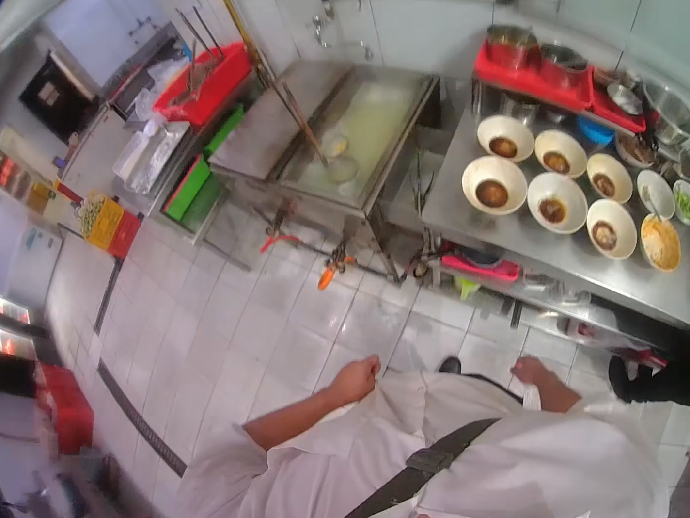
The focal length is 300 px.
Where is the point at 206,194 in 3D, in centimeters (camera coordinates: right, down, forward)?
(-71.3, -32.1, 138.7)

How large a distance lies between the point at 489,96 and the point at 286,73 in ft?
2.847

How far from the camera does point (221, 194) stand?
132.6 cm

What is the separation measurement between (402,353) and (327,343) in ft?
1.292

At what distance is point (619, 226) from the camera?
0.498m

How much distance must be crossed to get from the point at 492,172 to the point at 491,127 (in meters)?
0.137

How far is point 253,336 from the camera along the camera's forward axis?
1.577 m

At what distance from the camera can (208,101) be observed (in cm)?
103.0

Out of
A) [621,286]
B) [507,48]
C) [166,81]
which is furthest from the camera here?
[166,81]

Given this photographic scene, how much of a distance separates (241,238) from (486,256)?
144.3cm

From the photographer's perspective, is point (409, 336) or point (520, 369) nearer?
point (520, 369)

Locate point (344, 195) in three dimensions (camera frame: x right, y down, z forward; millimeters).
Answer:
(-4, -186, 865)

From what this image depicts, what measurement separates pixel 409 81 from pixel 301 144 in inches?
17.33

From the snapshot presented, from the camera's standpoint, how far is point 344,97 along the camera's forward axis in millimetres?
991

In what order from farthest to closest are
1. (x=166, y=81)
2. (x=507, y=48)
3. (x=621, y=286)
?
(x=166, y=81), (x=507, y=48), (x=621, y=286)

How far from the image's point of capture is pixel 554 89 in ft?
1.803

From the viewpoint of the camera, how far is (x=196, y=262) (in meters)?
1.815

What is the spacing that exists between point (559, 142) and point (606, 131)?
18.3 centimetres

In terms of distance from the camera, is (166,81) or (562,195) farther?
(166,81)

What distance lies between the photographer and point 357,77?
0.965 metres

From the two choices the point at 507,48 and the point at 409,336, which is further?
the point at 409,336

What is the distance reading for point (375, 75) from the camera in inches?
36.77

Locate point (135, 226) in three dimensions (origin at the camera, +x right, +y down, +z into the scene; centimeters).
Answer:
(-203.8, -29.9, 233.7)
